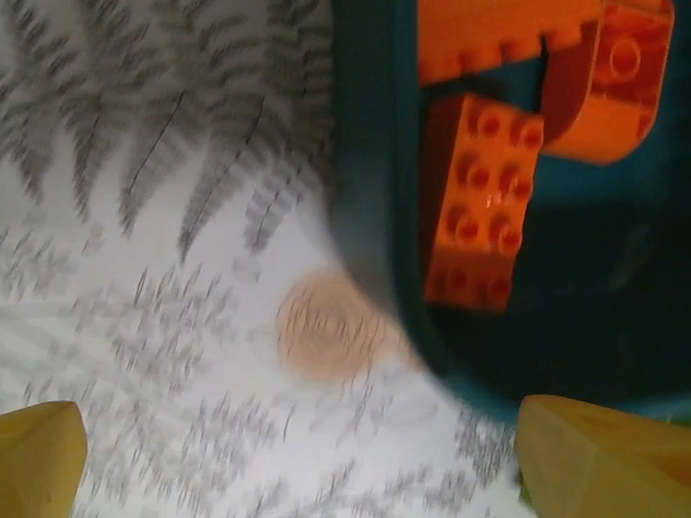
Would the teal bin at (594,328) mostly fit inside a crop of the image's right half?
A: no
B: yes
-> B
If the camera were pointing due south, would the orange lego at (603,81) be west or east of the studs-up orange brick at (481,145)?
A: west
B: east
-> A
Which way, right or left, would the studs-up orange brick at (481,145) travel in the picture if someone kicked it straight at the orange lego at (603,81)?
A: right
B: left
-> A
